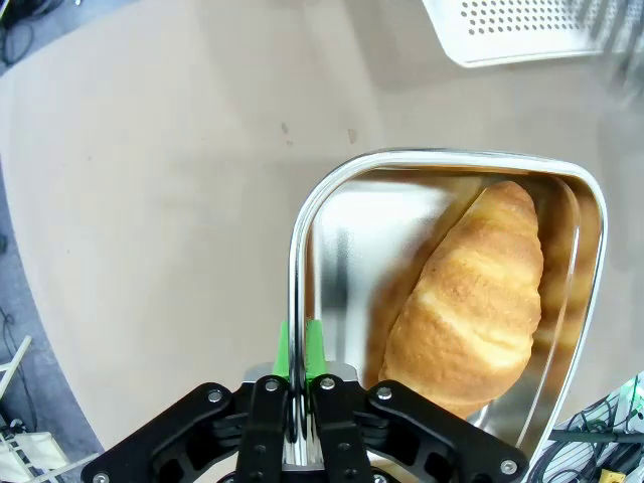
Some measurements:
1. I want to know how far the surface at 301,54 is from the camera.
11.1in
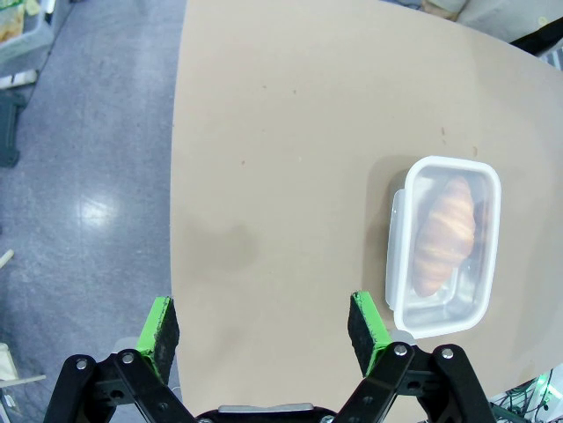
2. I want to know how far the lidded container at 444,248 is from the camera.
14.1in
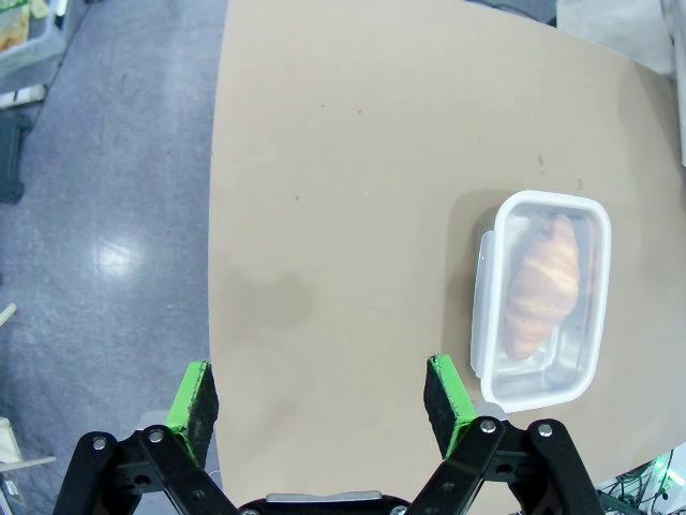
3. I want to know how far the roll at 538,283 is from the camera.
14.0in
